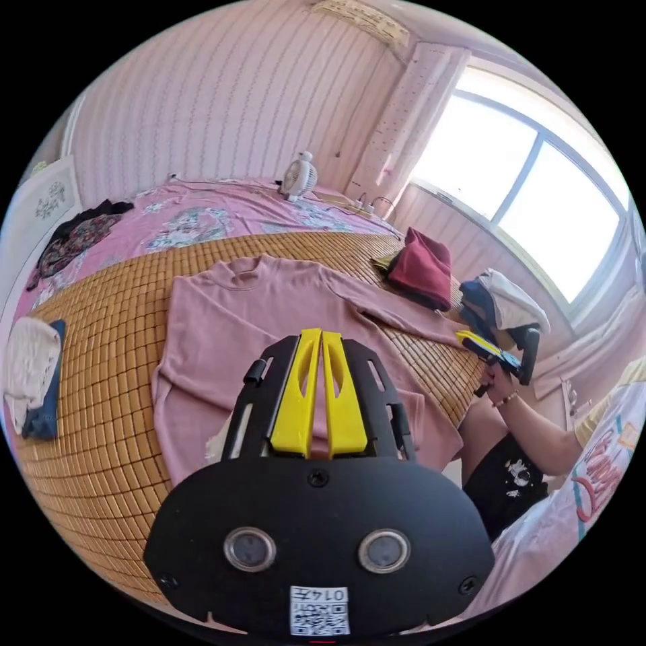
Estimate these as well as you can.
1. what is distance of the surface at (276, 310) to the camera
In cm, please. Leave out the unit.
46.3
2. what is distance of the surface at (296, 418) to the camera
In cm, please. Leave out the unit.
6.9
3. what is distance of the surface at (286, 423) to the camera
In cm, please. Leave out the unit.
6.7
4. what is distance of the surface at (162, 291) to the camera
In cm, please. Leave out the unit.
39.6
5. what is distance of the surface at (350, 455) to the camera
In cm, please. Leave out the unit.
6.0
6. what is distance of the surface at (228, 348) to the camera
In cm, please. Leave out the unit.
35.3
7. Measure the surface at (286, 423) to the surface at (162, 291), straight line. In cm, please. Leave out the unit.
56.2
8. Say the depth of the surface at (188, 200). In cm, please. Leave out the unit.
81.9
